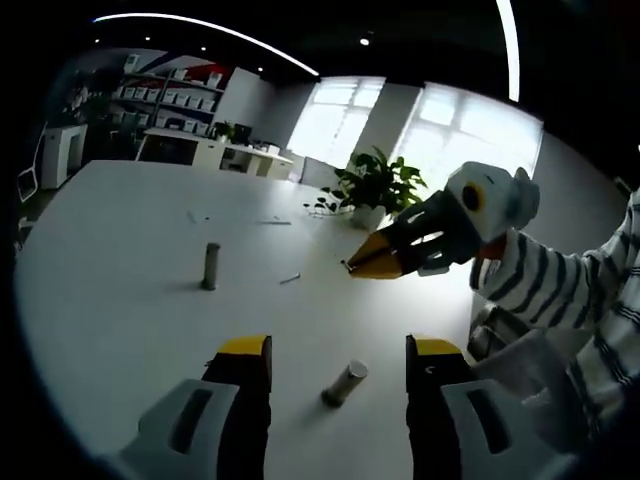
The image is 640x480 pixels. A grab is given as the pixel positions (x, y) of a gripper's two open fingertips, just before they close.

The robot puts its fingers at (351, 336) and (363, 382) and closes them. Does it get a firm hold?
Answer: No

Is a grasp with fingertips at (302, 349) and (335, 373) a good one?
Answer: No

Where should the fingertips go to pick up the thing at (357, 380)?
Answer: [[328, 371], [361, 396]]

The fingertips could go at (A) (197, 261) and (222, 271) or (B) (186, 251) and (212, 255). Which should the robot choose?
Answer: A

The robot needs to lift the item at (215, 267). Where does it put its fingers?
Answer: [[196, 263], [224, 267]]

